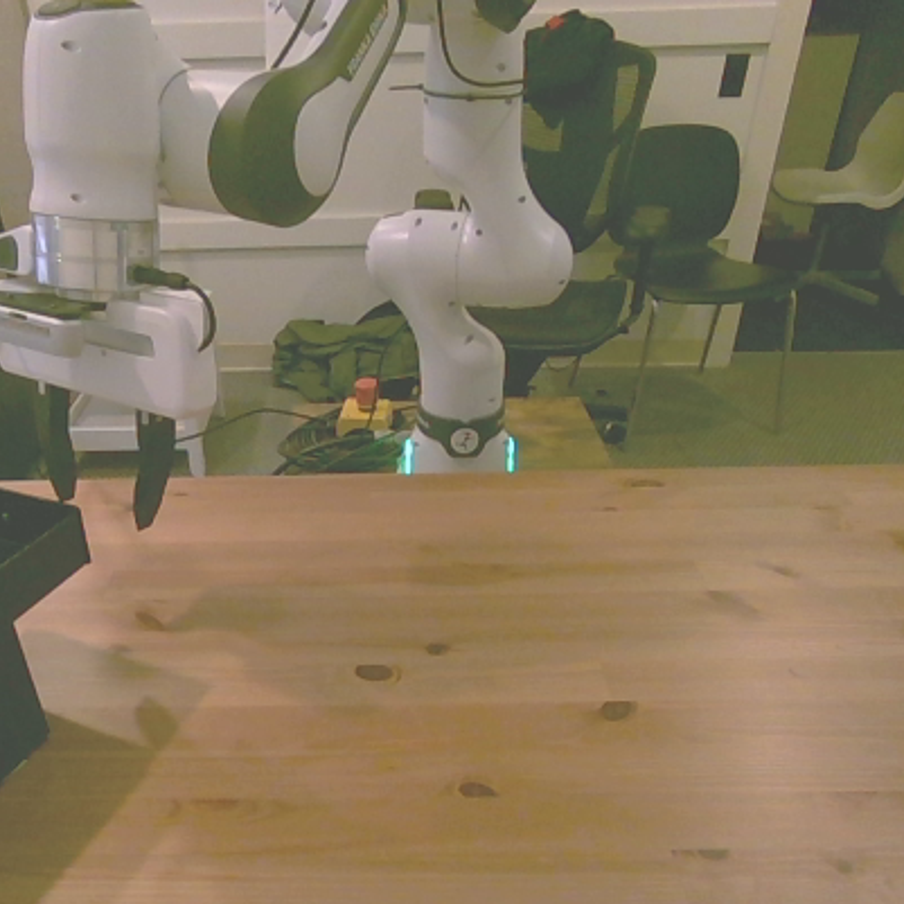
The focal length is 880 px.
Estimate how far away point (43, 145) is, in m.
0.559
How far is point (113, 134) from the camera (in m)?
0.556
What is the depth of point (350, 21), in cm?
61.9
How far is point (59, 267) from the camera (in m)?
0.585
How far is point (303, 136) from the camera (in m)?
0.575
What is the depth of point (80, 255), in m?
0.579
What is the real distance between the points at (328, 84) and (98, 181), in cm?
16.8
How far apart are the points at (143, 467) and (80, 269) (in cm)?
14.3
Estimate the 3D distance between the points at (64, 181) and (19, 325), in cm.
13.2
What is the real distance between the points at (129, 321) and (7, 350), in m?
0.132
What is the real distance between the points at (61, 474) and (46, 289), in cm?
14.7
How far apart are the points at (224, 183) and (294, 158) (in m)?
0.053
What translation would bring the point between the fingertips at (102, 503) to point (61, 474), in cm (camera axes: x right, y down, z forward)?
-3.5, -2.4, 0.9
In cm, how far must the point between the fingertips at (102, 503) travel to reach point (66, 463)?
4.6
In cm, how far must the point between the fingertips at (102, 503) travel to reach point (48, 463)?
5.4
